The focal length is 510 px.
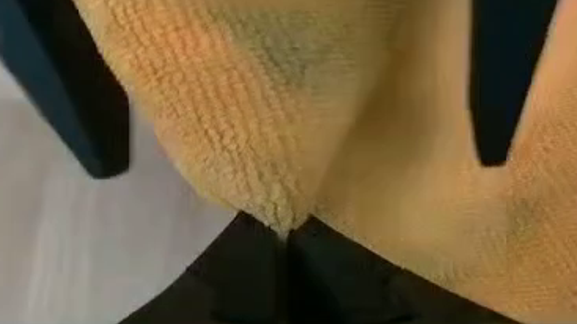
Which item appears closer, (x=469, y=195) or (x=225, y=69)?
(x=225, y=69)

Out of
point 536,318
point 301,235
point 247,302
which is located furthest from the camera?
point 536,318

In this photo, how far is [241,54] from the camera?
0.337 ft

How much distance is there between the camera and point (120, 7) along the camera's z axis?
3.85 inches

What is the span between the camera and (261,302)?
0.064 metres

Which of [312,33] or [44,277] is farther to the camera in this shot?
[44,277]

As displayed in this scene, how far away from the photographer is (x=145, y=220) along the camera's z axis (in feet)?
0.549

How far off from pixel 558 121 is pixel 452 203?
4.2 cm

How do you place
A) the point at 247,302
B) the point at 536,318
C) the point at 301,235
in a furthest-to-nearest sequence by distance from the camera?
the point at 536,318 → the point at 301,235 → the point at 247,302

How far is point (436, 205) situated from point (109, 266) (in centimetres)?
10.3

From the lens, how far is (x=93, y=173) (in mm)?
124

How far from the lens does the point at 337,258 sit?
0.262 feet

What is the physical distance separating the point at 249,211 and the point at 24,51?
6.5 centimetres

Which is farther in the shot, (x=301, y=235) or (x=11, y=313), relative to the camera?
(x=11, y=313)

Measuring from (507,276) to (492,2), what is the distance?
77mm

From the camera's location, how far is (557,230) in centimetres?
15.1

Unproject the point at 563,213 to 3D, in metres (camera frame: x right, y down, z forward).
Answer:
(0.074, 0.014, 0.152)

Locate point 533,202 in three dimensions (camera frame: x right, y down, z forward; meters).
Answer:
(0.067, 0.011, 0.154)

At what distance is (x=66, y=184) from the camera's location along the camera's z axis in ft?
0.587

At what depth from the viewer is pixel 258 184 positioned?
0.102 meters

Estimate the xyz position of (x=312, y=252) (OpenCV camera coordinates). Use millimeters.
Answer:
(3, 14, 82)
